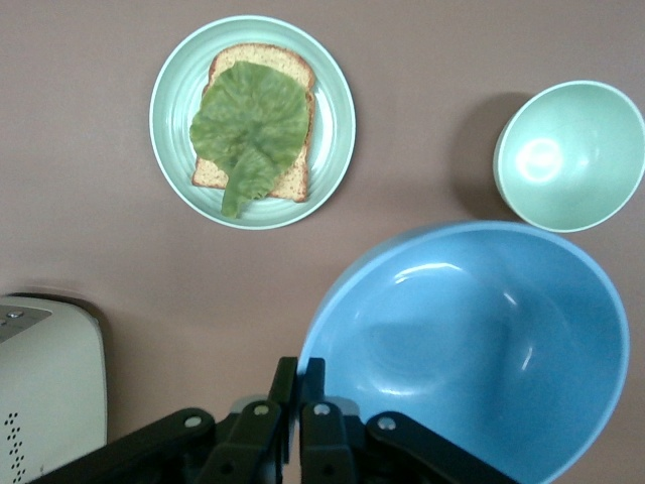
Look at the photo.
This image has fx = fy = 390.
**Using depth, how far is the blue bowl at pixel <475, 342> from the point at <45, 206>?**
447 millimetres.

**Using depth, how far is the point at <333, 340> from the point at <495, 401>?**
86 millimetres.

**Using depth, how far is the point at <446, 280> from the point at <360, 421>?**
88 millimetres.

